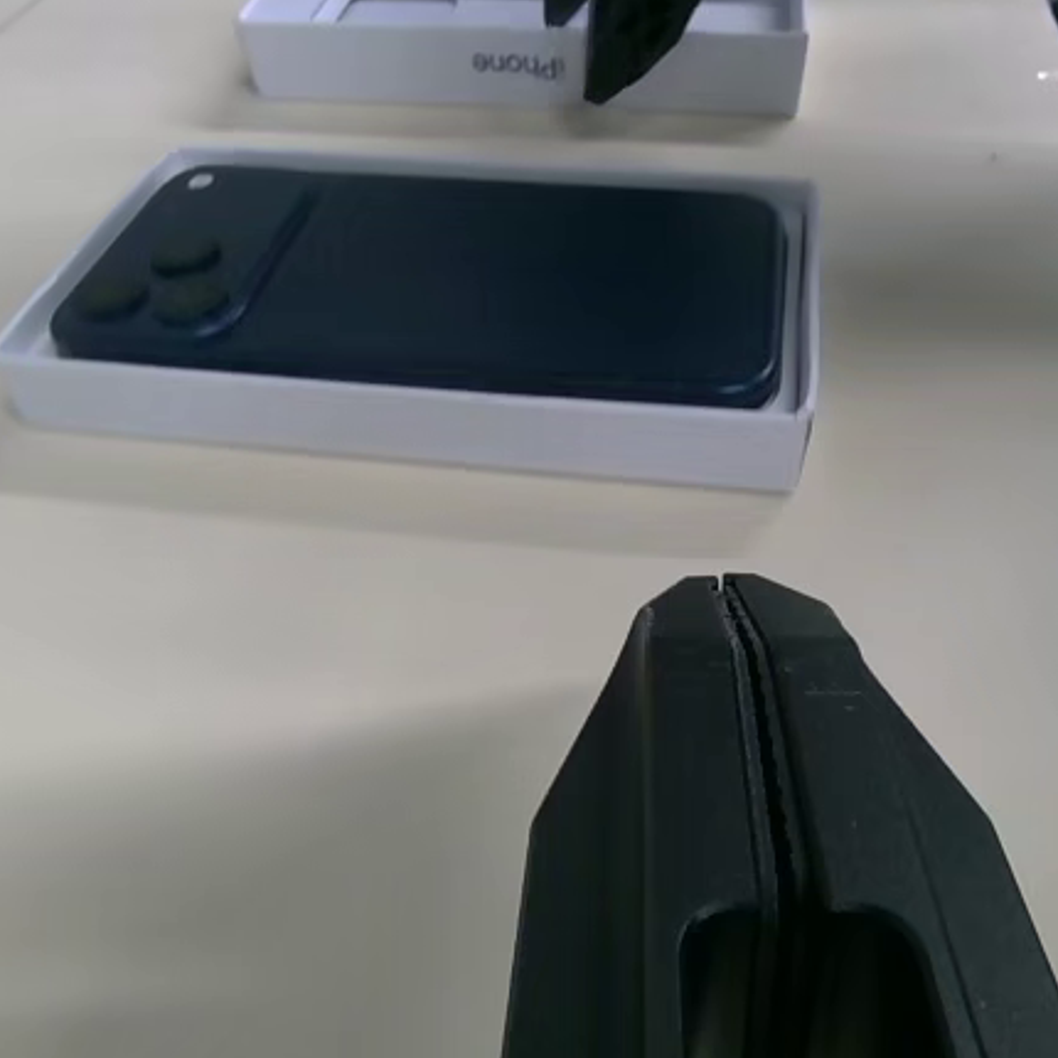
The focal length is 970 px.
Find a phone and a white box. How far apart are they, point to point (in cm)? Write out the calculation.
Phone: pixel (328, 262), depth ~ 21.1 cm
White box: pixel (604, 439), depth ~ 18.9 cm
Difference across the image ~ 7.4 cm
Depth difference = 21.1 - 18.9 = 2.2 cm
Total distance = sqrt(difference across the image**2 + depth difference**2) = sqrt(7.4**2 + 2.2**2) = 7.7 cm
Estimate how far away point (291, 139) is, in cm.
28.0
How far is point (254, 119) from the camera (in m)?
0.287
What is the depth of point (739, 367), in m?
0.192
